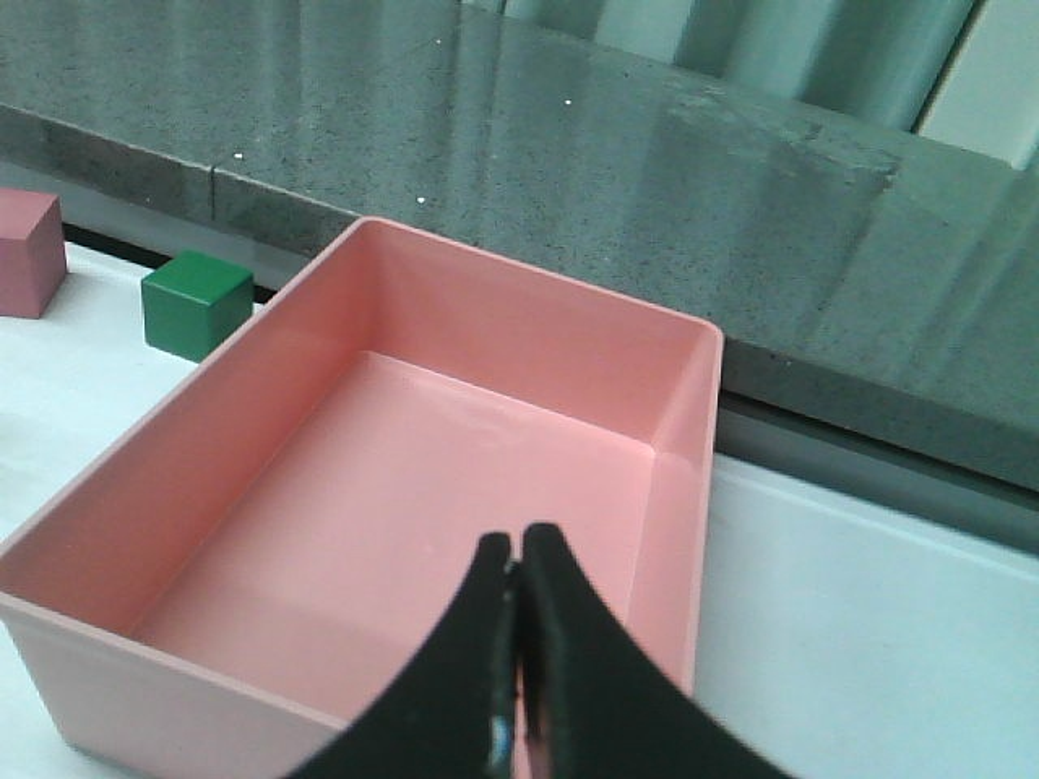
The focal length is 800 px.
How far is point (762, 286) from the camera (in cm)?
57.2
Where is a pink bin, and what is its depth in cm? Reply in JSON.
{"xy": [682, 489], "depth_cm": 41.9}
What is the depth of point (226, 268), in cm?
52.0
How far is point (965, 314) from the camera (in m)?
0.61
